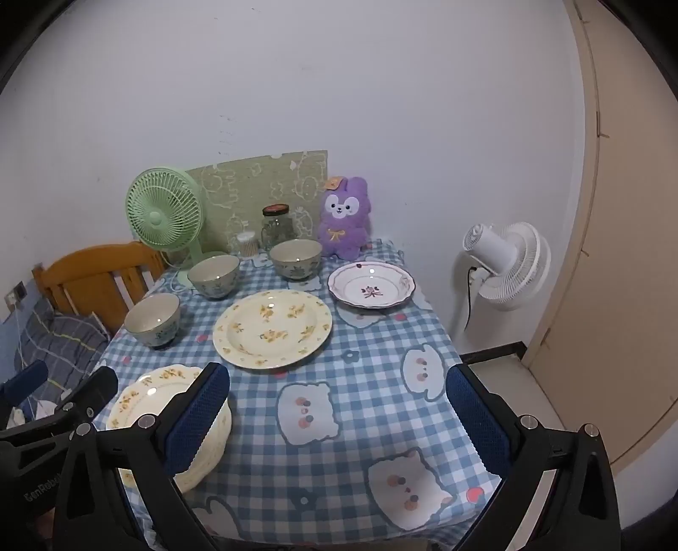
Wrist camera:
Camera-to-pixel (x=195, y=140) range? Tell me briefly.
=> It's about 22 inches away.
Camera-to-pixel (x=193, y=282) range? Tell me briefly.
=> It's about 19 inches away.
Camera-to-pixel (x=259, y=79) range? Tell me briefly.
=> It's about 20 inches away.
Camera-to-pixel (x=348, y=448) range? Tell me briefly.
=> It's about 11 inches away.
